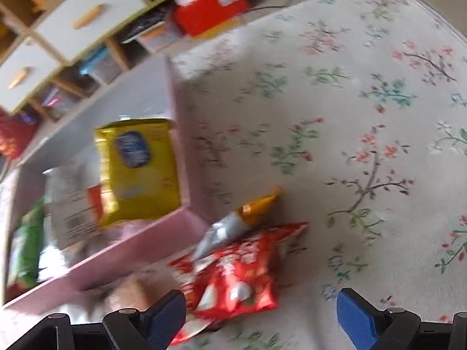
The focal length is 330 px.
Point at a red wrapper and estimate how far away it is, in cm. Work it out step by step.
Pixel: (233, 282)
Edge pixels: (237, 241), (260, 310)
Apparent size = √((260 − 237)² + (310 − 241)²) = 73 px
Real size ≈ 4.1 cm
Depth = focal length × real size ÷ apparent size = 330 × 4.1 ÷ 73 = 18.5 cm
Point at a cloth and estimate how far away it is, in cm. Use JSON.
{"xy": [435, 198], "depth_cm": 17.4}
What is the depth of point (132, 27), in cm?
85.0
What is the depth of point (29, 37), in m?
0.73
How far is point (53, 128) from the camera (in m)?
1.10
